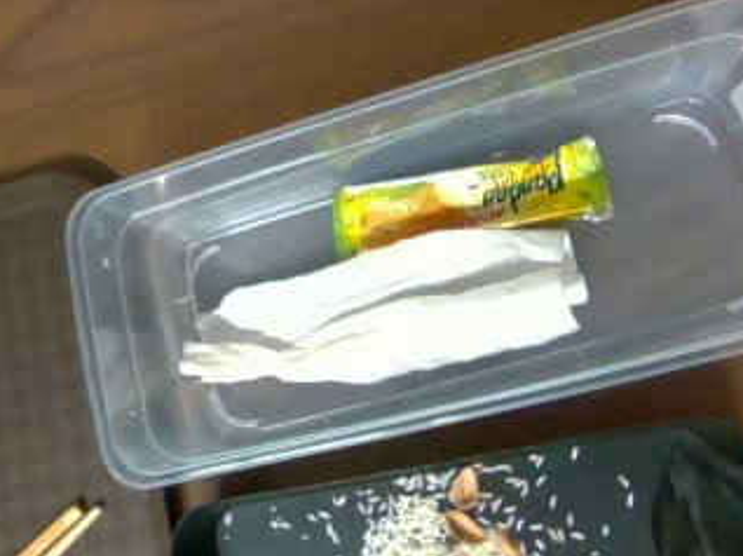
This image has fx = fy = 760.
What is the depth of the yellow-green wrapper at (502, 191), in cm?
36.0
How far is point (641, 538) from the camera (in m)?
0.348
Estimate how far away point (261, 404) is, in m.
0.402
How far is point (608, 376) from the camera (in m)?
0.354
